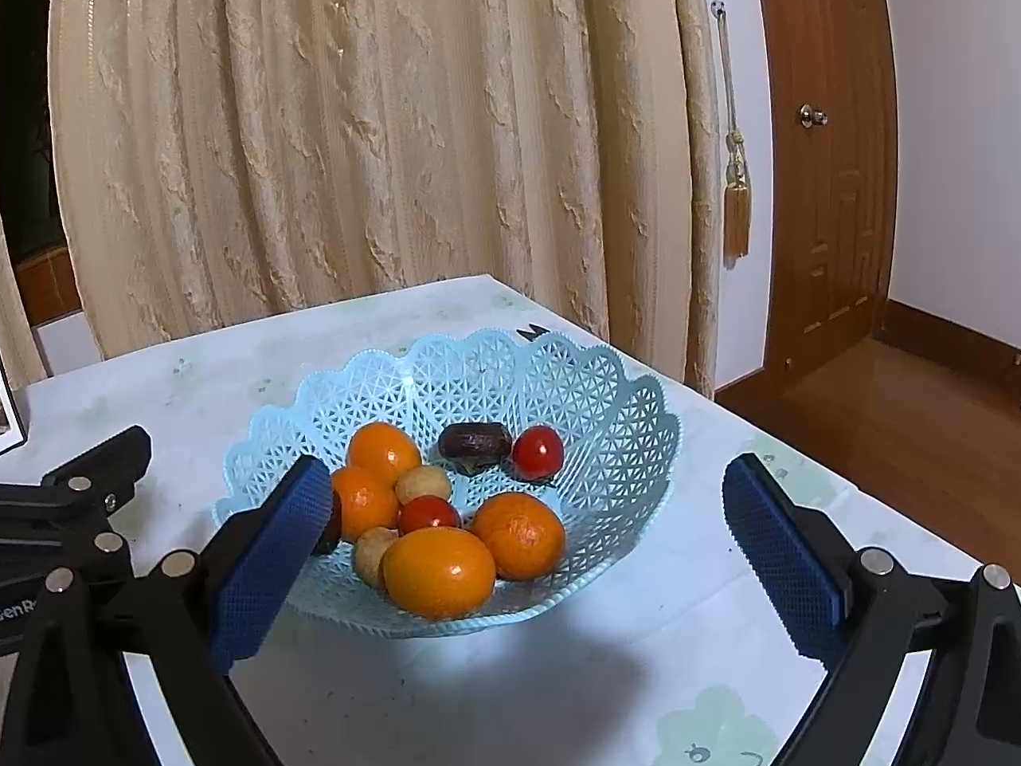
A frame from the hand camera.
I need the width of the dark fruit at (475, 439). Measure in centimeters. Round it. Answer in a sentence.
The real width of the dark fruit at (475, 439) is roughly 4 centimeters.

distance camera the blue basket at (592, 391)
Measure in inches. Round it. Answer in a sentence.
From the viewpoint of this photo, the blue basket at (592, 391) is 11 inches away.

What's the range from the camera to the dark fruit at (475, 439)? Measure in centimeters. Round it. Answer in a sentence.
Relative to the camera, the dark fruit at (475, 439) sits at a depth of 25 centimeters.

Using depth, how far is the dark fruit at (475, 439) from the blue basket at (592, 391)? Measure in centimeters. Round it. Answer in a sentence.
Between the dark fruit at (475, 439) and the blue basket at (592, 391), the distance is 7 centimeters.

